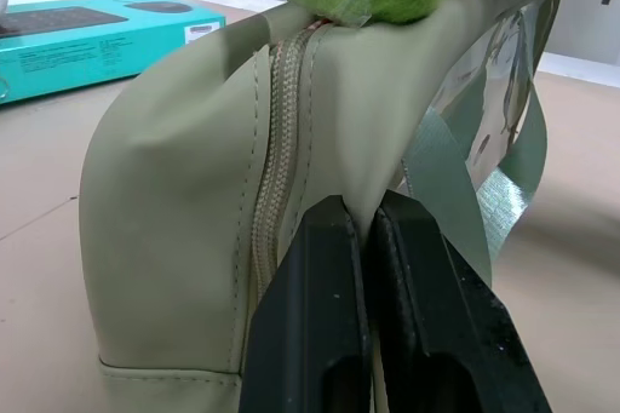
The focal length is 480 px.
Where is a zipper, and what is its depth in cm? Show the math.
Position in the image: (287, 56)
Opposite edges: (255, 282), (295, 35)
Size in pixels = √((295 − 255)² + (282 − 35)²) = 250 px
Physical size ≈ 5.9 cm
Depth = focal length × physical size / size in pixels = 480 × 5.9 / 250 = 11.3 cm
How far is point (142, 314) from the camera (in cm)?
11.8
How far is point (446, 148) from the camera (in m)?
0.12
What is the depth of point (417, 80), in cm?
10.5
